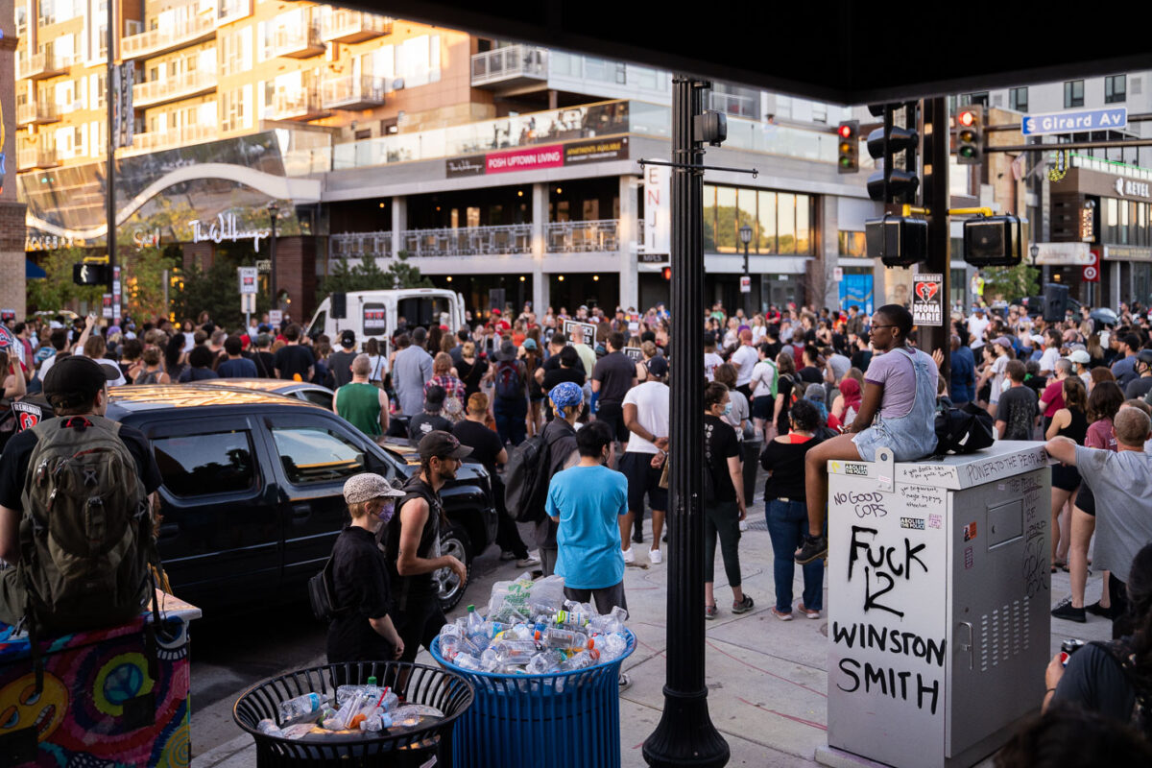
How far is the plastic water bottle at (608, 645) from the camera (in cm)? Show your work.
Edge pixels: (593, 648), (625, 638)
Real size ≈ 15.0 cm
Size in pixels = sqrt((625 - 593)^2 + (648 - 638)^2) = 34 px
Focal length ≈ 1060 px
Distance = focal length * real size / size in pixels = 1060 * 15.0 / 34 = 467.6 cm
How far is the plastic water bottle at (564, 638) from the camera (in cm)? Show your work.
Edge pixels: (541, 636), (587, 642)
Real size ≈ 21.0 cm
Size in pixels = sqrt((587 - 541)^2 + (642 - 636)^2) = 46 px
Distance = focal length * real size / size in pixels = 1060 * 21.0 / 46 = 483.9 cm
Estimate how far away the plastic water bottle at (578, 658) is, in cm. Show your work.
Edge pixels: (561, 665), (599, 655)
Real size ≈ 17.0 cm
Size in pixels = sqrt((599 - 561)^2 + (665 - 655)^2) = 39 px
Distance = focal length * real size / size in pixels = 1060 * 17.0 / 39 = 462.1 cm
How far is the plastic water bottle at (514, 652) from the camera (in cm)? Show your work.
Edge pixels: (497, 652), (537, 652)
Real size ≈ 17.1 cm
Size in pixels = 537 - 497 = 40 px
Distance = focal length * real size / size in pixels = 1060 * 17.1 / 40 = 453.1 cm
